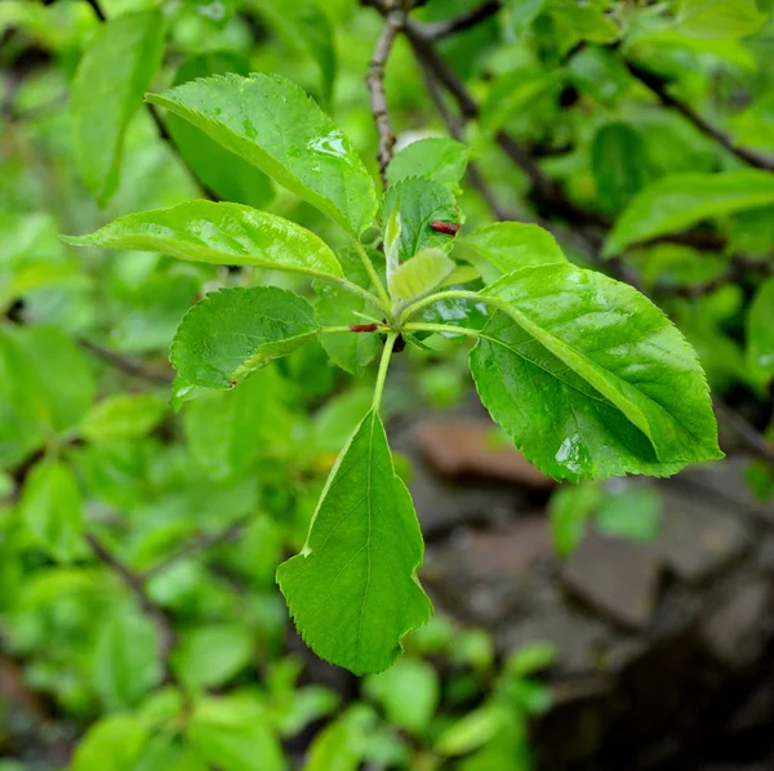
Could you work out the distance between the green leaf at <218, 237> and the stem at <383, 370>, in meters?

Approximately 0.046 m.

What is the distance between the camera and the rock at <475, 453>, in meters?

Roughly 1.037 m from the viewpoint.

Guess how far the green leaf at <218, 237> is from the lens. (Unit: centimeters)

That's 26.2 cm.

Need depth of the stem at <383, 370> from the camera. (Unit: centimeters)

Depth: 27.0 cm.

